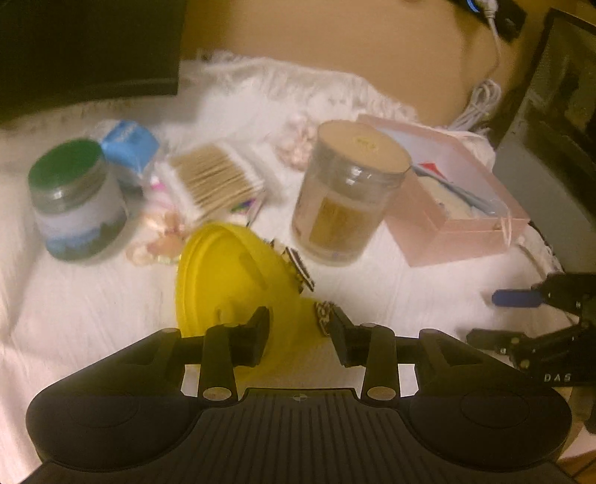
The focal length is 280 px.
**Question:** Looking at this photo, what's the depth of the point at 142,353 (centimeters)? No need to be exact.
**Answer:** 7 centimeters

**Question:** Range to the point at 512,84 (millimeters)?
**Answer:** 342 millimeters

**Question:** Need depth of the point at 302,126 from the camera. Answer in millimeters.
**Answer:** 319 millimeters

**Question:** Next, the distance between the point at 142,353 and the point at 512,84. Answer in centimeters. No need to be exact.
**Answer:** 62 centimeters

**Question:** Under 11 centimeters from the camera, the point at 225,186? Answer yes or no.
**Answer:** no

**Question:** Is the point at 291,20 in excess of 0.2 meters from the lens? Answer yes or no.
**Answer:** yes

